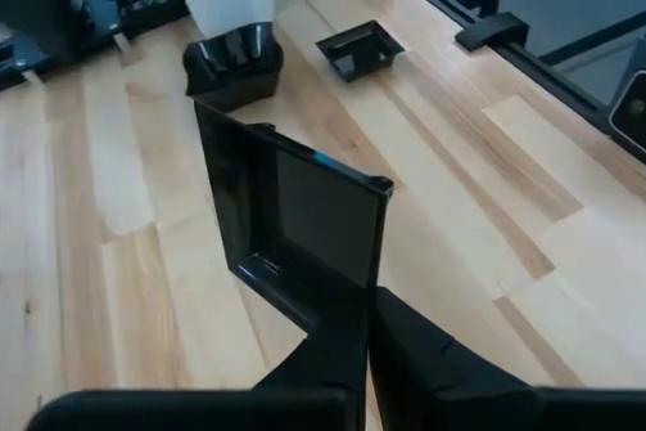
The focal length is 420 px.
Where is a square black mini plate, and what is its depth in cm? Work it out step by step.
Position in the image: (360, 50)
Edges: (331, 63), (391, 38)
Size in the image = sqrt((391 - 331)^2 + (63 - 38)^2) = 65 px
Real size ≈ 5.9 cm
Depth = focal length * real size / size in the image = 420 * 5.9 / 65 = 38.1 cm
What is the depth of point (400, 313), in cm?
8.8
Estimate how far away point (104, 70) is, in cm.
46.0
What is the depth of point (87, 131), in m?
0.401
